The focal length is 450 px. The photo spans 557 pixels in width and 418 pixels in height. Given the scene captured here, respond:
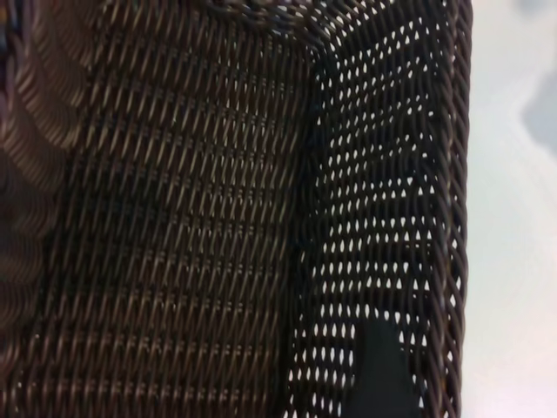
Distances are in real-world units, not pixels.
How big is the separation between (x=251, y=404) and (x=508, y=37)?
0.29 meters

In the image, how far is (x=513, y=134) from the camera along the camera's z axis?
311mm

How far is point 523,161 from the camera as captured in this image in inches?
12.28

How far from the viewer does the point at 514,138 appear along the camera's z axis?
311 millimetres

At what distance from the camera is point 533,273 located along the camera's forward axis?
30.5cm

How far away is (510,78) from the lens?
314 millimetres

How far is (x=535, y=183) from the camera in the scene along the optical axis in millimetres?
314

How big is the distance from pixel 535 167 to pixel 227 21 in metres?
0.23

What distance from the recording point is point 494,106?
307mm

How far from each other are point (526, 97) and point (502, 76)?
2.5 centimetres

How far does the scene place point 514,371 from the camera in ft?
0.95

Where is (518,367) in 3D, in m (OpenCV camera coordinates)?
(0.150, 0.109, 0.290)

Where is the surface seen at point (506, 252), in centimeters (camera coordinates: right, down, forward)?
(14.7, 3.7, 29.9)

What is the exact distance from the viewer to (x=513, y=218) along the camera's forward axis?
0.30 m

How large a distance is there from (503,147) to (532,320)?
0.380 ft

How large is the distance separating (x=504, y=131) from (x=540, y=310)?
12.2 cm

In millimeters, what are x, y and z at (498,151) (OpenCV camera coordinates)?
(144, -31, 305)

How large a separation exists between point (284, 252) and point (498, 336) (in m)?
0.16
